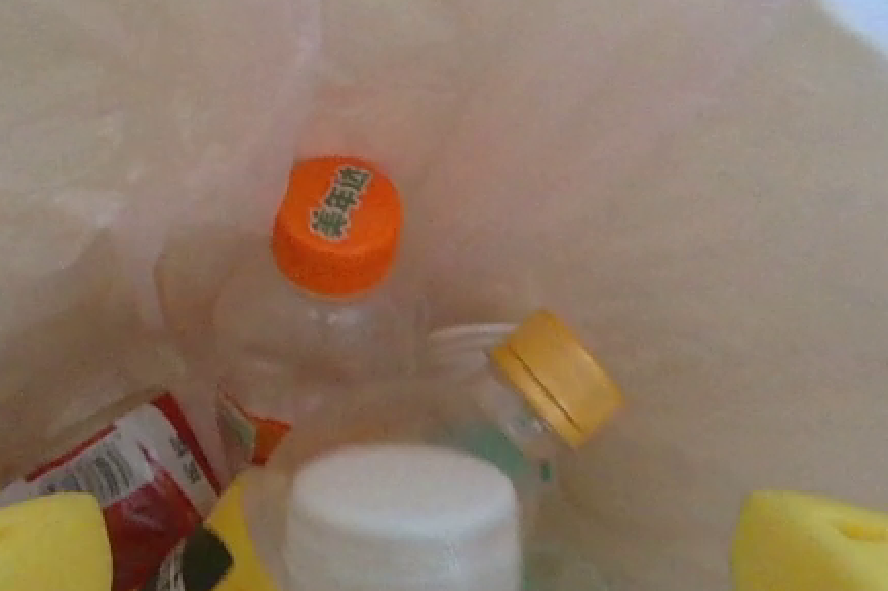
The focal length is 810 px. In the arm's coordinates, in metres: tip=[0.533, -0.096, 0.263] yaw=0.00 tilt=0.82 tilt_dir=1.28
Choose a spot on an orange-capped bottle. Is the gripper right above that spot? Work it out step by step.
Orange-capped bottle: pixel (337, 224)
Spot straight below the gripper: (350, 525)
Error right in the image ≈ 0.006 m
Error up in the image ≈ 0.065 m
Image right, in the arm's axes = (cos(yaw), sin(yaw)) = (cos(0.00), sin(0.00)) = (1.000, 0.000)
Image up, in the arm's axes = (-sin(yaw), cos(yaw)) = (0.000, 1.000)
Move = error right · image right + error up · image up = 0.006 · (1.000, 0.000) + 0.065 · (0.000, 1.000) = (0.006, 0.065) m
New position = tip + move = (0.533, -0.096) + (0.006, 0.065) = (0.539, -0.031) m
Length of the move = √(0.006² + 0.065²) = 0.065 m
Lined up (within 0.02 m)? 0.065 ≥ 0.02, so no
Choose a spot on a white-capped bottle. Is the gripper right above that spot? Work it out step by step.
White-capped bottle: pixel (398, 526)
Spot straight below the gripper: (350, 525)
Error right in the image ≈ 0.007 m
Error up in the image ≈ 0.000 m
Image right, in the arm's axes = (cos(yaw), sin(yaw)) = (cos(0.00), sin(0.00)) = (1.000, 0.000)
Image up, in the arm's axes = (-sin(yaw), cos(yaw)) = (0.000, 1.000)
Move = error right · image right + error up · image up = 0.007 · (1.000, 0.000) + 0.000 · (0.000, 1.000) = (0.007, 0.000) m
New position = tip + move = (0.533, -0.096) + (0.007, 0.000) = (0.540, -0.096) m
Length of the move = √(0.007² + 0.000²) = 0.007 m
Lined up (within 0.02 m)? 0.007 < 0.02, so yes
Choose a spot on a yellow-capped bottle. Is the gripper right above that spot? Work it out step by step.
Yellow-capped bottle: pixel (558, 376)
Spot straight below the gripper: (350, 525)
Error right in the image ≈ 0.057 m
Error up in the image ≈ 0.031 m
Image right, in the arm's axes = (cos(yaw), sin(yaw)) = (cos(0.00), sin(0.00)) = (1.000, 0.000)
Image up, in the arm's axes = (-sin(yaw), cos(yaw)) = (0.000, 1.000)
Move = error right · image right + error up · image up = 0.057 · (1.000, 0.000) + 0.031 · (0.000, 1.000) = (0.057, 0.031) m
New position = tip + move = (0.533, -0.096) + (0.057, 0.031) = (0.590, -0.065) m
Length of the move = √(0.057² + 0.031²) = 0.065 m
Lined up (within 0.02 m)? 0.065 ≥ 0.02, so no
